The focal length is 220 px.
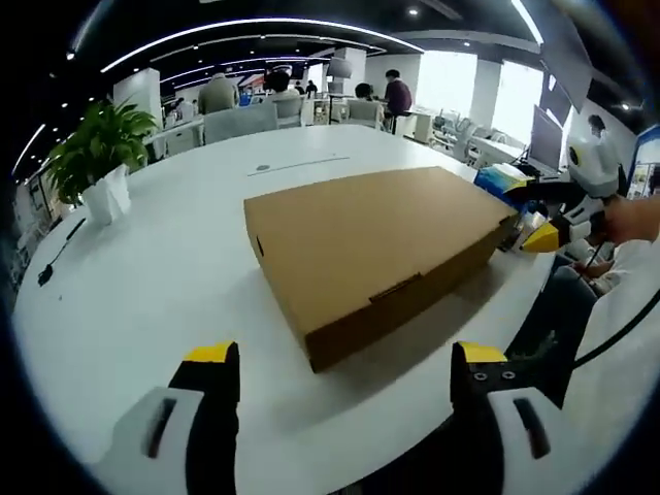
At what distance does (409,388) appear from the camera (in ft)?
0.519

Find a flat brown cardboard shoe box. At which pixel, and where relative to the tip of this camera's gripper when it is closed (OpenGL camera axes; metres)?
[376,253], offset (0.026, 0.050, -0.021)

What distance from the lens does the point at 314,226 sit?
0.169 m

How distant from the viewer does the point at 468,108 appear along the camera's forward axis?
293.0 cm

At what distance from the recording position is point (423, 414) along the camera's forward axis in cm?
13.8

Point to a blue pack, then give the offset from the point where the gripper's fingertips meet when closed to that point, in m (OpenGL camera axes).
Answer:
(500, 180), offset (0.265, 0.168, -0.151)

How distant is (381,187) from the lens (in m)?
0.226

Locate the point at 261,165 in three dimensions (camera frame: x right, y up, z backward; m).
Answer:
(-0.220, 0.238, -0.537)

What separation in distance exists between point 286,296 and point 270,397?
0.104 m

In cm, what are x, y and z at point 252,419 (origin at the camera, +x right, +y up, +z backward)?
(-7.4, -13.7, -12.9)

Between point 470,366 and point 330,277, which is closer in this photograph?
point 470,366

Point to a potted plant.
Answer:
(103, 165)

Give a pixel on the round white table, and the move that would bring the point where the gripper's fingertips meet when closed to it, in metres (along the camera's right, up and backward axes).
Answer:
(155,278), offset (-0.266, 0.012, -0.103)

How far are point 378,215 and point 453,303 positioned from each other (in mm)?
144

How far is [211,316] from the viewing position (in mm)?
201

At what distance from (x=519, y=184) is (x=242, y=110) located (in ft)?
4.457

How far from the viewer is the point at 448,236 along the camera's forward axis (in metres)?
0.171

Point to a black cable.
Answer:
(57, 253)

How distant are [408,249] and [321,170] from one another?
415mm

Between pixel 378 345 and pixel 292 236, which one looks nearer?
pixel 292 236

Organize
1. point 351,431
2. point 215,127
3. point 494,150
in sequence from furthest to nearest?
point 494,150, point 215,127, point 351,431

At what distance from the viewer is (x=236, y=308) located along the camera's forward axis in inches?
8.35
